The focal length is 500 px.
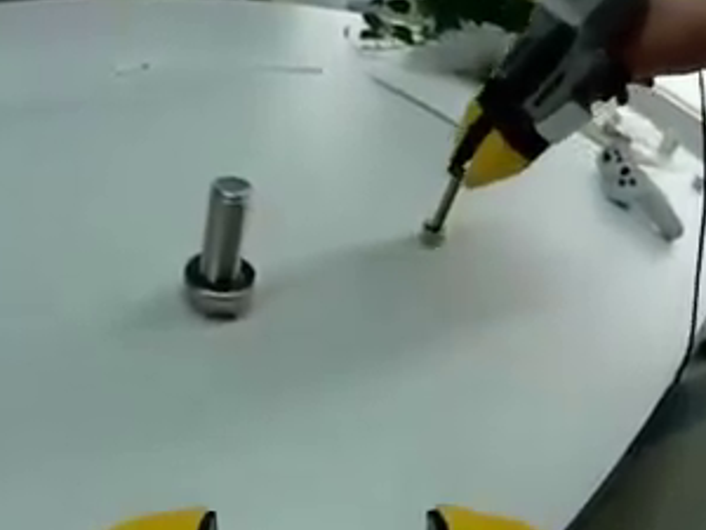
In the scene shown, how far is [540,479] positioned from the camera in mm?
219

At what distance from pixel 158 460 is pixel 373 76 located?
0.67m

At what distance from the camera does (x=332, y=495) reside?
185mm

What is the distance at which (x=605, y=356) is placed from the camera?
0.32m

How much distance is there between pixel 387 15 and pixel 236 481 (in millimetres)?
867

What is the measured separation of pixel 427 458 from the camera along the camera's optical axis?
213 mm

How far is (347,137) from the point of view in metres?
0.49

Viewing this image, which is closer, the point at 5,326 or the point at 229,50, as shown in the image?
the point at 5,326

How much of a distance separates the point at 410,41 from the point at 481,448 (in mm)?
780

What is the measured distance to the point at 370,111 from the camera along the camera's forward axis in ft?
1.89

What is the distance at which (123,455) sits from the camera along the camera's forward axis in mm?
169

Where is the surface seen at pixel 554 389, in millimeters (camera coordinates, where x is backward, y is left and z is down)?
(-275, -122, 73)

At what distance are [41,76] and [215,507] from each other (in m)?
0.50

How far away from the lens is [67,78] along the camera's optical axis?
446mm

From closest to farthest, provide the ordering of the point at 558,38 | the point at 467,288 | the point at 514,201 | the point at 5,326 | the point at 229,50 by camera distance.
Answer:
1. the point at 5,326
2. the point at 558,38
3. the point at 467,288
4. the point at 514,201
5. the point at 229,50

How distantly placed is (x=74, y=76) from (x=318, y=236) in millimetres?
361

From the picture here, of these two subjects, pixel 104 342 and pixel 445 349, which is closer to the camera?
pixel 104 342

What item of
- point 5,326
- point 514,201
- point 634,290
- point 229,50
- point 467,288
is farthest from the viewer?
point 229,50

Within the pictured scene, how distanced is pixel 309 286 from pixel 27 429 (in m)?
0.17

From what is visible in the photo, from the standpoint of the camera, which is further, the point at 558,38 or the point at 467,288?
the point at 467,288

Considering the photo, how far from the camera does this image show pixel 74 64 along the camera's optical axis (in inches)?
19.22

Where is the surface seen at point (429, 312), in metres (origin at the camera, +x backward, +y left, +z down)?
(-0.299, -0.046, 0.028)

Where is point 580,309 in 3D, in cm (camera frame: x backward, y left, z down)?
(-35.9, -17.7, 3.3)
